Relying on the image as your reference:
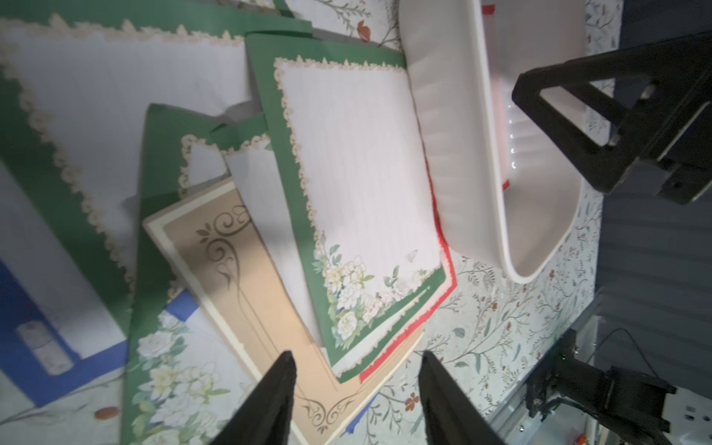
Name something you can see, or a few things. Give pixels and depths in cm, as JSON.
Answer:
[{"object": "top green sheet", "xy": [362, 181], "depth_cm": 15.4}]

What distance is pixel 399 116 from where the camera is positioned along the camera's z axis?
0.177 metres

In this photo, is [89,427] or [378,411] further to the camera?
[378,411]

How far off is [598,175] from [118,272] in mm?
233

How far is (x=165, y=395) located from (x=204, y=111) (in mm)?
130

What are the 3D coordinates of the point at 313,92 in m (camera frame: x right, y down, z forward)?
(-0.022, -0.064, 0.132)

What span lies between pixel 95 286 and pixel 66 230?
0.024 meters

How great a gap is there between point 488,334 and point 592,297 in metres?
0.458

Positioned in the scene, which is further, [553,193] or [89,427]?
[553,193]

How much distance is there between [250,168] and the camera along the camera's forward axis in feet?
0.380

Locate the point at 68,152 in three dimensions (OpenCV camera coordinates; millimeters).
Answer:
(-99, -23, 86)

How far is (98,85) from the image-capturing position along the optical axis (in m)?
0.088

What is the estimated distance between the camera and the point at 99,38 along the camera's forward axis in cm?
8.6

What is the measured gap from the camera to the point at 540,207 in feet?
0.903

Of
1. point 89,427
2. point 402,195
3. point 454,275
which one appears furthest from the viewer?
point 454,275

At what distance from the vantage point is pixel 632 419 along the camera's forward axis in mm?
342

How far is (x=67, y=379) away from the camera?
0.103 meters

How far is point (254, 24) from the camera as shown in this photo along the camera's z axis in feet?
0.385
